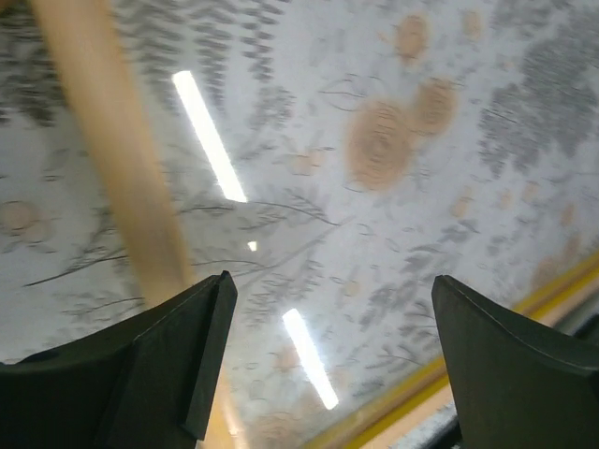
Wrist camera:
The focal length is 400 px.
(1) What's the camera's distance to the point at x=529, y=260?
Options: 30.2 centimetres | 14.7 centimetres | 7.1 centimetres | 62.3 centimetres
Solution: 30.2 centimetres
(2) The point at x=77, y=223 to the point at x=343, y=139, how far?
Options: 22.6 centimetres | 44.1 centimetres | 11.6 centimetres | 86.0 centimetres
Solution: 11.6 centimetres
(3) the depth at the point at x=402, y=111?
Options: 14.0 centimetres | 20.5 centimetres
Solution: 20.5 centimetres
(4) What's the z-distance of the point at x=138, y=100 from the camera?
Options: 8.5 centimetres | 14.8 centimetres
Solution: 14.8 centimetres
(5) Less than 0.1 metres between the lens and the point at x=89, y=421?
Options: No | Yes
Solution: Yes
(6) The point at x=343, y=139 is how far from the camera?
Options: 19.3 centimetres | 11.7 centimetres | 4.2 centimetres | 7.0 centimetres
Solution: 19.3 centimetres
